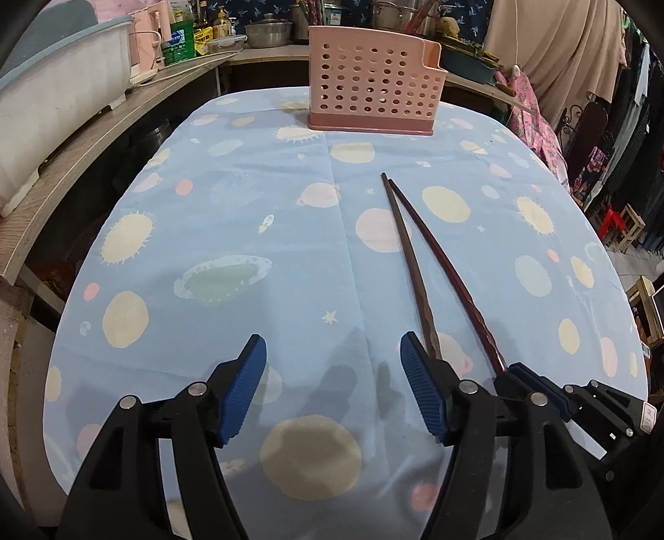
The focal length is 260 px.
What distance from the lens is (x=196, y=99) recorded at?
571 millimetres

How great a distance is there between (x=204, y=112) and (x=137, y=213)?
274mm

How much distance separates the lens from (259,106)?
0.36 m

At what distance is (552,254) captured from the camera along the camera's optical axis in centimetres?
20.9

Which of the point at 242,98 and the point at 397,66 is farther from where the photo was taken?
the point at 242,98

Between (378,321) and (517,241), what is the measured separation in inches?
7.02

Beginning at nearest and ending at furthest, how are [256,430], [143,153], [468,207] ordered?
[256,430]
[468,207]
[143,153]

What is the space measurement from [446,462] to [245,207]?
0.801ft

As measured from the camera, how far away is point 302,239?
198mm

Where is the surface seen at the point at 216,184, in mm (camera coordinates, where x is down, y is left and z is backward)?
(-86, 116, -233)

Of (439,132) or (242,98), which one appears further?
(242,98)

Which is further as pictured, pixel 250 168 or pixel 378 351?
pixel 250 168

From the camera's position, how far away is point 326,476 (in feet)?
0.35

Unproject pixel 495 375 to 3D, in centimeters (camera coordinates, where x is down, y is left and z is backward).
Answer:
(7.2, -11.1, -14.0)

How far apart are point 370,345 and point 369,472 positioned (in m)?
0.08

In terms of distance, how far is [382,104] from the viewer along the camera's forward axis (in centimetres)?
28.5

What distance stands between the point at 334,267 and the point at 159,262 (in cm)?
14.2

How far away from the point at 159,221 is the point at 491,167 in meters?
0.41

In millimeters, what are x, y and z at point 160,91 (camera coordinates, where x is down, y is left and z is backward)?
(-309, 299, -295)

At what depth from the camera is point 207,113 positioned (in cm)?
35.5

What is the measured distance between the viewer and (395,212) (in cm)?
21.9

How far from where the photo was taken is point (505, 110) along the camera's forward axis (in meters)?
0.73

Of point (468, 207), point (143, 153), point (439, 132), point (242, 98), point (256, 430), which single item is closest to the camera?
point (256, 430)
